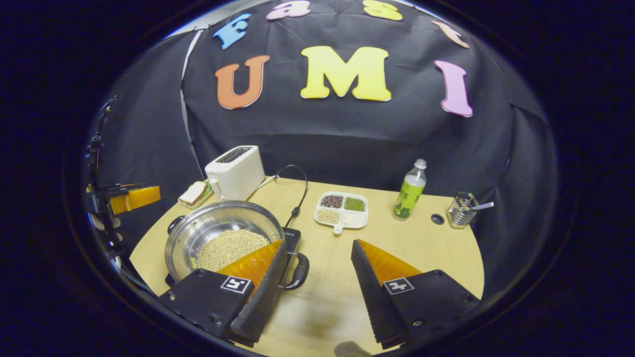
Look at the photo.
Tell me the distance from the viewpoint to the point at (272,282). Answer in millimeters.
About 86 millimeters from the camera.

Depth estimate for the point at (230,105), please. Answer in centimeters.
Approximately 58.4 centimeters.

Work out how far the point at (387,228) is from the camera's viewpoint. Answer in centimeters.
Estimated at 42.7 centimeters.

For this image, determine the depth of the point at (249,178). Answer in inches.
The camera is 20.9 inches from the point at (249,178).

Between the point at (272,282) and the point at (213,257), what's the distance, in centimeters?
About 26.9 centimeters apart.

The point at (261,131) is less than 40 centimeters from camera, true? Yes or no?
no

